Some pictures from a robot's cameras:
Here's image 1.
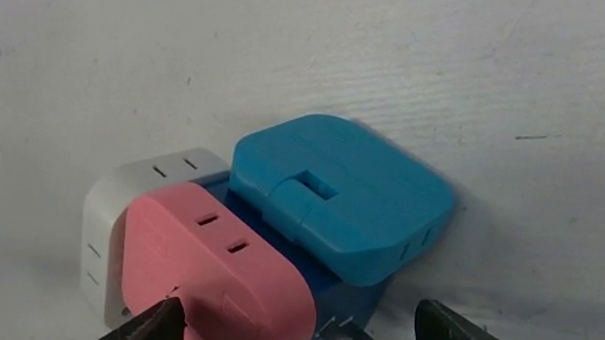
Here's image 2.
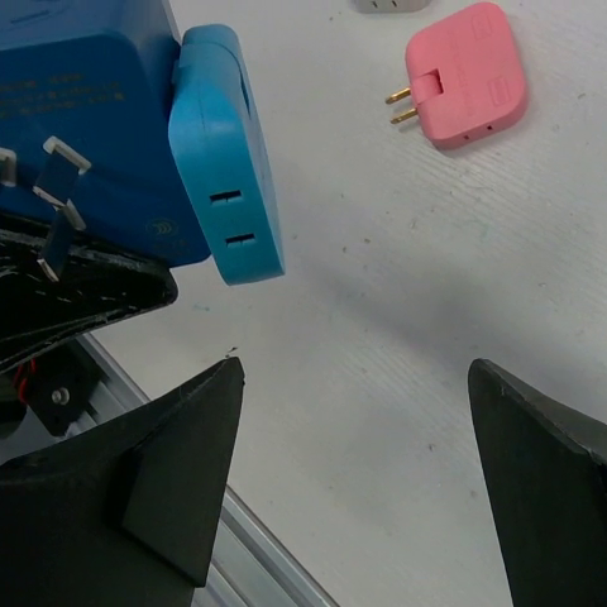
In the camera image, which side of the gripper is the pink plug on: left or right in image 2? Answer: right
